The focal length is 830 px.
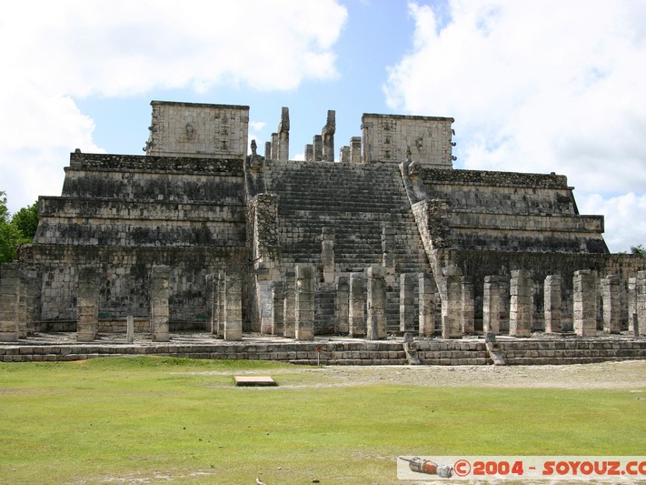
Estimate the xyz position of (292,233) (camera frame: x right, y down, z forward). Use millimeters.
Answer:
(-1038, -306, 27723)

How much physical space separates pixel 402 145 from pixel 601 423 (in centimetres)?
2847

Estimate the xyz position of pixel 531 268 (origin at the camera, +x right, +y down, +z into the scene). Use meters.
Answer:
(7.56, 0.95, 29.95)

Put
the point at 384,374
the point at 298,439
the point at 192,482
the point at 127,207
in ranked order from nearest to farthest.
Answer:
1. the point at 192,482
2. the point at 298,439
3. the point at 384,374
4. the point at 127,207

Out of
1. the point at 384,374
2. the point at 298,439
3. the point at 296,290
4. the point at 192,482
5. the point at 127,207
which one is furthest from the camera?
the point at 127,207

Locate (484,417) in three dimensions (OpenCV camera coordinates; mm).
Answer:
(2099, 2264, 10741)

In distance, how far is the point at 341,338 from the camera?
22.7 m

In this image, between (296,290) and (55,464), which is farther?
(296,290)

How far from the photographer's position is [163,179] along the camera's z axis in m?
30.7

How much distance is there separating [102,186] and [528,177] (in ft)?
56.0

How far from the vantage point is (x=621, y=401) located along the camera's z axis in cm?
1238

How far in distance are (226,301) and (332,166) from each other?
1189cm

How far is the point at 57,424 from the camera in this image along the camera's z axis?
32.0 ft

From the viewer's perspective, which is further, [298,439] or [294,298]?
[294,298]

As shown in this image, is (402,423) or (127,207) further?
(127,207)

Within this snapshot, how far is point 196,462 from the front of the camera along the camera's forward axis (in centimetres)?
787

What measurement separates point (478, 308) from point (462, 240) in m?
3.00

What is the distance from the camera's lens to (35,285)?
22.8 metres

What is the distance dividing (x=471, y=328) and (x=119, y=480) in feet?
61.2

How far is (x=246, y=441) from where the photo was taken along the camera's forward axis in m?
8.96

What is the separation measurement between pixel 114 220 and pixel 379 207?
9.33 meters

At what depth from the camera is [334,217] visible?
2871cm

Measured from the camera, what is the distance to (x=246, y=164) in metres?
30.8
